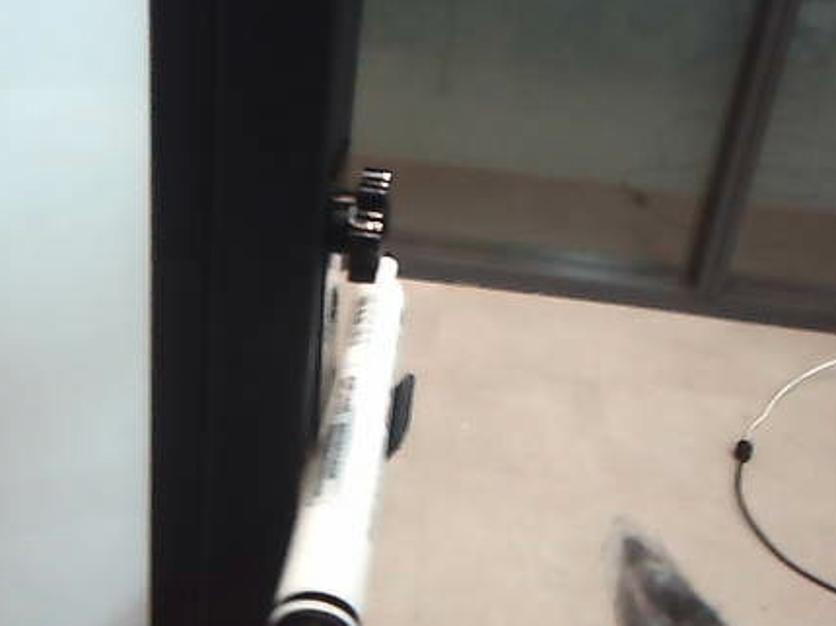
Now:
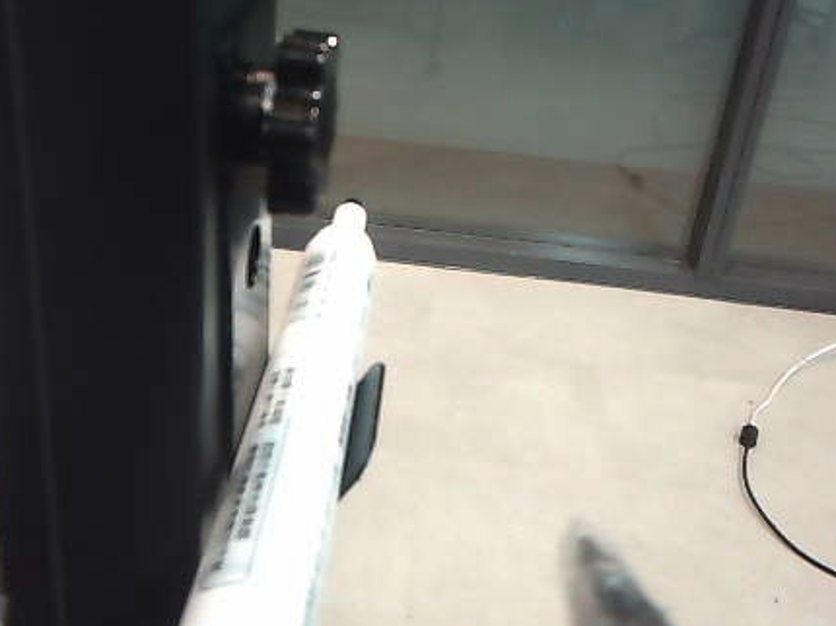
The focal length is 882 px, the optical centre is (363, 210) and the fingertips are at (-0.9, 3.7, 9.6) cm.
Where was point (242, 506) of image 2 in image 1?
[328, 460]
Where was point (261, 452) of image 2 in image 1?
[338, 429]
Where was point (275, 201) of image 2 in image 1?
[353, 276]
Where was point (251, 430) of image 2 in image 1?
[328, 415]
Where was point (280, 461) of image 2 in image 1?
[351, 436]
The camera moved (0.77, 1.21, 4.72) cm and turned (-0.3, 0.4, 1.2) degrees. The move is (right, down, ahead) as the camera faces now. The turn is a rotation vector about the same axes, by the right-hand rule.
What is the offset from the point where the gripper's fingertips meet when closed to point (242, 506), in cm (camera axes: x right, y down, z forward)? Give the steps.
Same point in image 1: (328, 460)
Lens distortion: small
With the camera's turn undone = (328, 460) rotated by (0.3, -0.4, -1.2) degrees = (327, 456)
Shift in x = 327 - 242 = 85 px
Pixels from centre = 327 - 363 = -36 px
Depth = (focal length × move right - pixels from centre × move ahead) / shift = (882 × 0.77 - (-36) × 4.72) / 85 = (679.14 - (-169.92)) / 85 = 849.06 / 85 = 10.0 cm
Right of the camera = (x - centre x) × depth / focal length = (242 - 363) × 10.0 / 882 = -1.4 cm
Down from the camera = (y - centre y) × depth / focal length = (506 - 210) × 10.0 / 882 = 3.4 cm
Offset = (right, down, depth) - fingertips = (-1.4, 3.4, 10.0) - (-0.9, 3.7, 9.6) = (-0.5, -0.3, 0.4) cm
If I closed now, would that point be between the fingertips? maybe
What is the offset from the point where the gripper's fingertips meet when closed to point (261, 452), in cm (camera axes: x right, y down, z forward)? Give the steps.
Same point in image 1: (338, 429)
Lens distortion: small
With the camera's turn undone = (338, 429) rotated by (0.3, -0.4, -1.2) degrees = (336, 425)
Shift in x = 336 - 261 = 75 px
Pixels from centre = 336 - 363 = -27 px
Depth = (focal length × move right - pixels from centre × move ahead) / shift = (882 × 0.77 - (-27) × 4.72) / 75 = (679.14 - (-127.44)) / 75 = 806.58 / 75 = 10.8 cm
Right of the camera = (x - centre x) × depth / focal length = (261 - 363) × 10.8 / 882 = -1.2 cm
Down from the camera = (y - centre y) × depth / focal length = (452 - 210) × 10.8 / 882 = 3.0 cm
Offset = (right, down, depth) - fingertips = (-1.2, 3.0, 10.8) - (-0.9, 3.7, 9.6) = (-0.3, -0.7, 1.2) cm
If I closed now, would that point be between the fingertips? maybe
